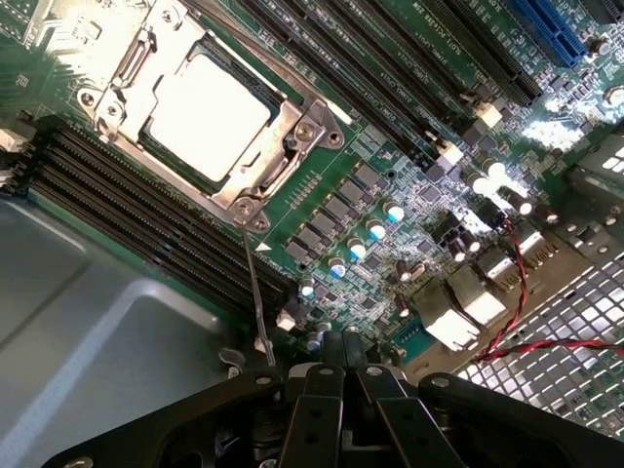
If the photo were rotated 360 degrees, which side would the cpu end up on, left or right? Answer: Left
If a horizontal line sweeps down the photo from its top edge, which would it touch first, the thin metal lever or the cpu? Answer: The cpu
Pulling the cpu to centre it in the picture: is the trailing edge its right or left side? Answer: Left
